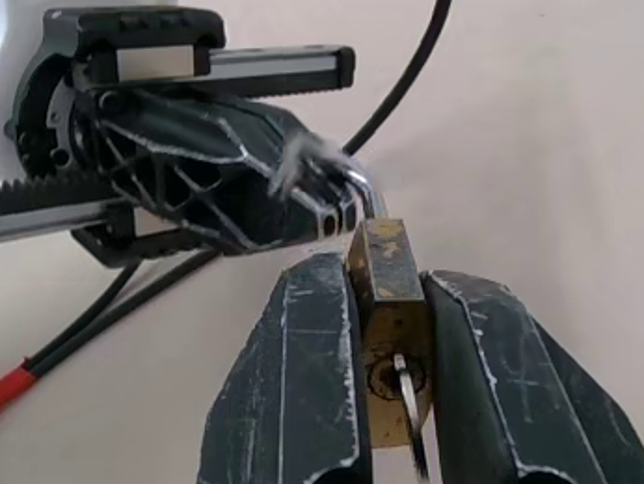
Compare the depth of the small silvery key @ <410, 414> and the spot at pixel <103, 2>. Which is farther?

spot at pixel <103, 2>

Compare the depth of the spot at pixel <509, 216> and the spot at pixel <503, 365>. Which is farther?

spot at pixel <509, 216>

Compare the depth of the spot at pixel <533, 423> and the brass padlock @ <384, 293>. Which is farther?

brass padlock @ <384, 293>

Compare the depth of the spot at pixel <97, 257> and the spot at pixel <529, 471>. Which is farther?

spot at pixel <97, 257>

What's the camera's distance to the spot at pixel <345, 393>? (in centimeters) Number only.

6.7

